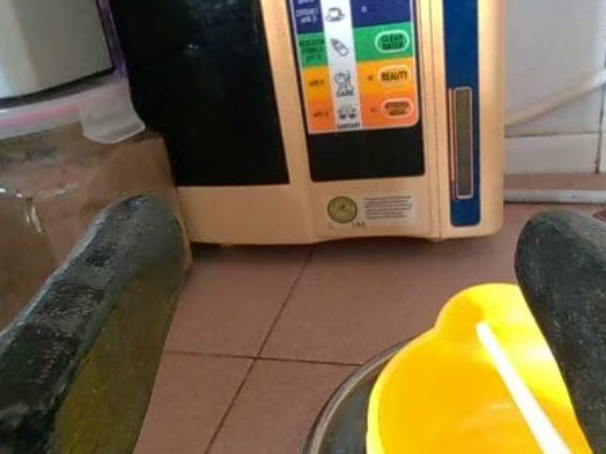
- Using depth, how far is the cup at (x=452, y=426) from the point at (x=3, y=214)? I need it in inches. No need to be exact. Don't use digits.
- Nine inches.
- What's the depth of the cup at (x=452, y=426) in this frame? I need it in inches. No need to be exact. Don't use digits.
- Eight inches.
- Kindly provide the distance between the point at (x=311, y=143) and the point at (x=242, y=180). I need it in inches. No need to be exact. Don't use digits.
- Two inches.
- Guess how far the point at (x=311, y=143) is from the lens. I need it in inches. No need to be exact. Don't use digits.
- Thirteen inches.
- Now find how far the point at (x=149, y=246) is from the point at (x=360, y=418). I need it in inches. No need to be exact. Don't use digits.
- Six inches.
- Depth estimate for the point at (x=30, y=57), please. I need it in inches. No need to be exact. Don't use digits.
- Eleven inches.
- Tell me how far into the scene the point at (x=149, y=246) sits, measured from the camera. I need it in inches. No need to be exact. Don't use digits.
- Three inches.
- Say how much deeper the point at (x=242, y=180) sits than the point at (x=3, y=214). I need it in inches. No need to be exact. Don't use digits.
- Three inches.
